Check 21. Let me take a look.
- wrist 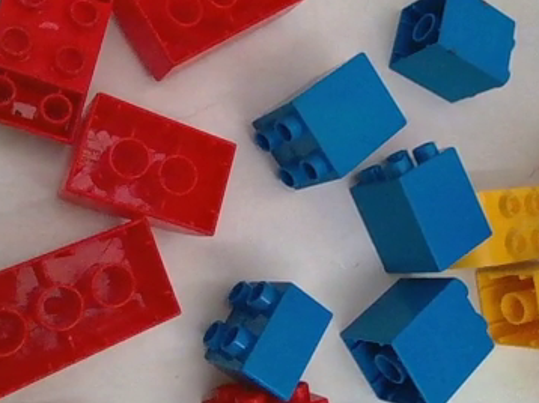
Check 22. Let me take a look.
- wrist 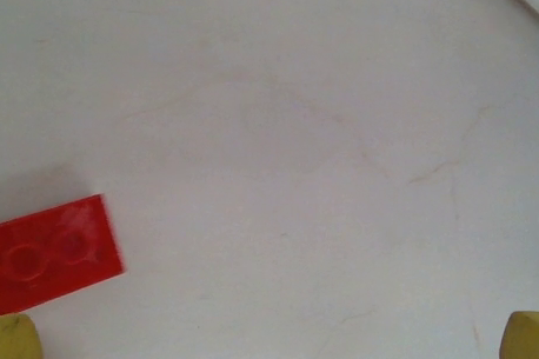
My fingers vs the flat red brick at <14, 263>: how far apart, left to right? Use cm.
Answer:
left by 8.8
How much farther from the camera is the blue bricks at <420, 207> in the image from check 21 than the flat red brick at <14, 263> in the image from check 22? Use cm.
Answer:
5.5
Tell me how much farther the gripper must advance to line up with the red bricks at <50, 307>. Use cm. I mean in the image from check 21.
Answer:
6.1
